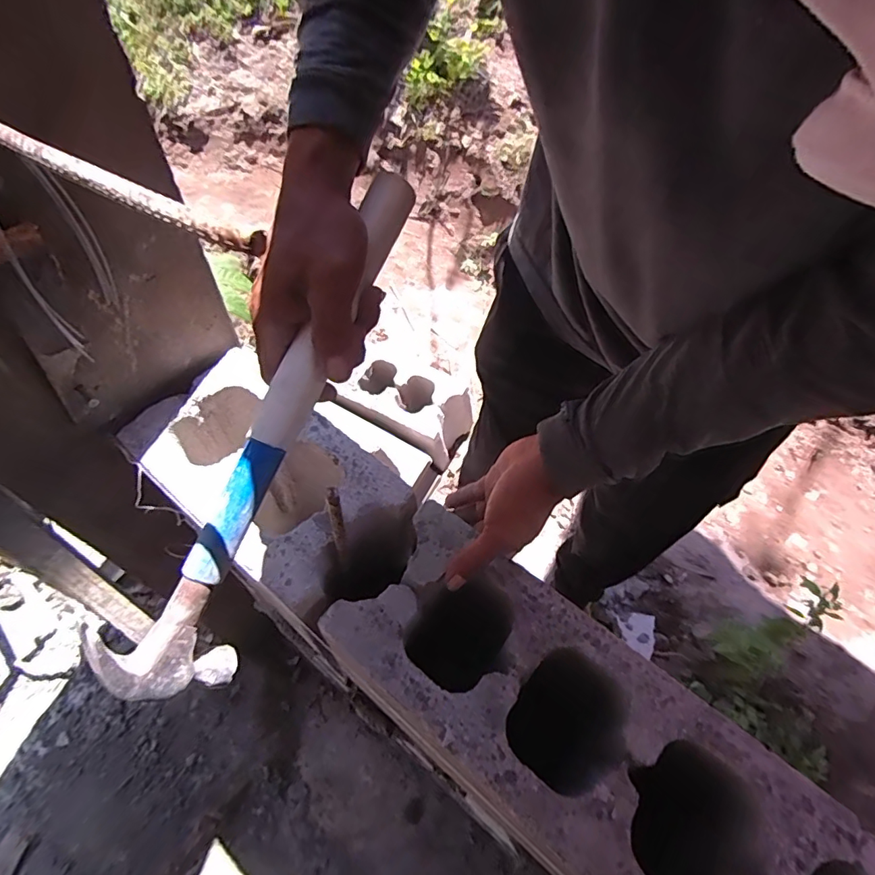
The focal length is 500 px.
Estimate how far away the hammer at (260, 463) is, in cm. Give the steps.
Opposite edges: (414, 189), (99, 681)
Real size across the view ≈ 38.9 cm
Apparent size = √((414 − 99)² + (681 − 189)²) = 584 px
Depth = focal length × real size / apparent size = 500 × 38.9 / 584 = 33.3 cm
